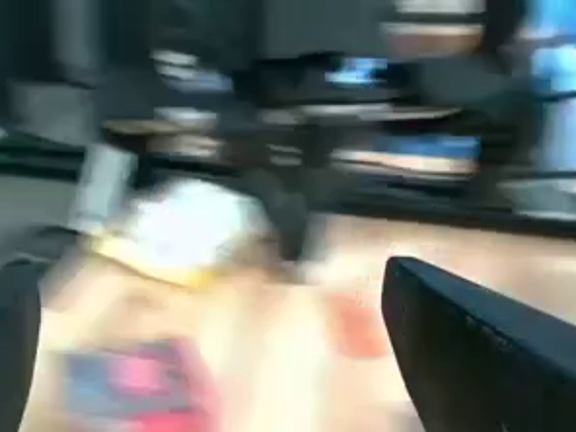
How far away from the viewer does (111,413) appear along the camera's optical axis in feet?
1.126

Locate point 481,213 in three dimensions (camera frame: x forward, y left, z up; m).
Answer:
(0.655, -0.181, 0.004)

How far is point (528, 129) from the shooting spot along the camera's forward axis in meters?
0.616

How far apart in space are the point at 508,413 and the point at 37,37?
396.2 centimetres

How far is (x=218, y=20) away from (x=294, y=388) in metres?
0.252

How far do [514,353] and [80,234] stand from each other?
568 mm

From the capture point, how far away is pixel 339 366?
0.460 m

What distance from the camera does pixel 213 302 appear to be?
0.519 meters

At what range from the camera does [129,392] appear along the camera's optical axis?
0.357m

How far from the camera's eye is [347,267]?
22.96 inches

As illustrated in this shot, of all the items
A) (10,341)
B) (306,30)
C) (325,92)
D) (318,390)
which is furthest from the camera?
(318,390)

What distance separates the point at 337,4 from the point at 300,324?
0.295 metres

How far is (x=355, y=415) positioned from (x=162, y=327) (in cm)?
15.7

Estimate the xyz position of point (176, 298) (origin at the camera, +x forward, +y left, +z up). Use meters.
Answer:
(0.520, 0.094, -0.068)

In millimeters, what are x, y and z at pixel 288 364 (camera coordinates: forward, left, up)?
(457, 2, -104)

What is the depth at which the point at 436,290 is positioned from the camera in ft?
0.344

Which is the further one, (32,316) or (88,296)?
(88,296)

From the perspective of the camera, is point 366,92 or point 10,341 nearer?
point 10,341

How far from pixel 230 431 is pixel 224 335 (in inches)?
3.71

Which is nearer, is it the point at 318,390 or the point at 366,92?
the point at 366,92

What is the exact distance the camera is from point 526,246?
2.082 feet

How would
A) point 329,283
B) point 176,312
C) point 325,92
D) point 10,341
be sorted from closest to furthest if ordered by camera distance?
point 10,341 < point 325,92 < point 176,312 < point 329,283

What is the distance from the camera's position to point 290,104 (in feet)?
0.967
